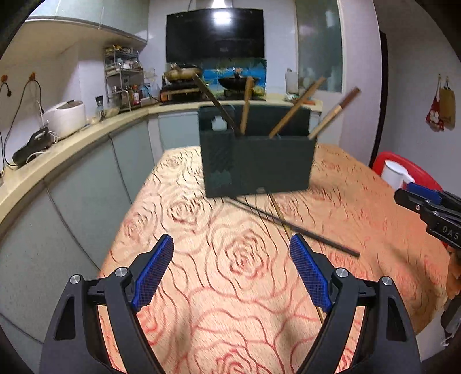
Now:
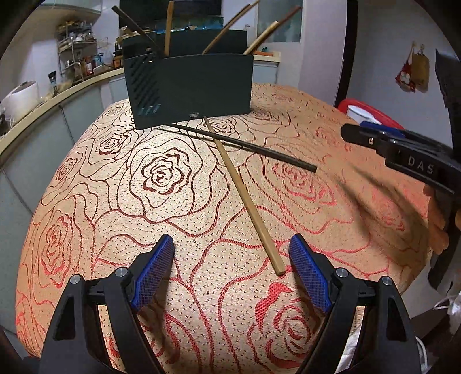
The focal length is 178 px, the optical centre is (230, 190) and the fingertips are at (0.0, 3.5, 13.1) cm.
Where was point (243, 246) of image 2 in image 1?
[308, 320]
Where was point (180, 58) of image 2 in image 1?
[256, 140]
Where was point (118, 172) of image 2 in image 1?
[201, 248]
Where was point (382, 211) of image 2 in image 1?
[402, 286]
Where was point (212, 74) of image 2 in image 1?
[281, 157]
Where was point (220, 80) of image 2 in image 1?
[288, 162]
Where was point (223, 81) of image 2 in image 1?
[290, 163]
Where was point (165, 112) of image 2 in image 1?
[235, 185]
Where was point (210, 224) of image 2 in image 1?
[287, 304]
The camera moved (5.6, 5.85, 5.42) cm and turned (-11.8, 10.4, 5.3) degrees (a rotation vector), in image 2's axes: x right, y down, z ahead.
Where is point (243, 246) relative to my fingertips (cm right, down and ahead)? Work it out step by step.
In image 1: (308, 320)
Lens distortion: too large to triangulate
Estimated depth: about 12.3 cm
Right of the camera: about 1.0 cm
Down from the camera: about 4.0 cm
From the fingertips = (right, down, depth) - fingertips = (1.0, 4.0, 12.3) - (0.0, 3.5, 13.1) = (1.0, 0.5, -0.8) cm
If I closed now, would that point be between the fingertips? yes
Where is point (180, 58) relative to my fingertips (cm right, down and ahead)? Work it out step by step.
In image 1: (256, 140)
Lens distortion: too large to triangulate
Estimated depth: about 20.1 cm
Right of the camera: about -7.3 cm
Down from the camera: about -19.6 cm
From the fingertips = (right, down, depth) - fingertips = (-7.3, -19.6, 20.1) - (0.0, 3.5, 13.1) = (-7.3, -23.1, 7.0) cm
If I closed now, would that point be between the fingertips? no
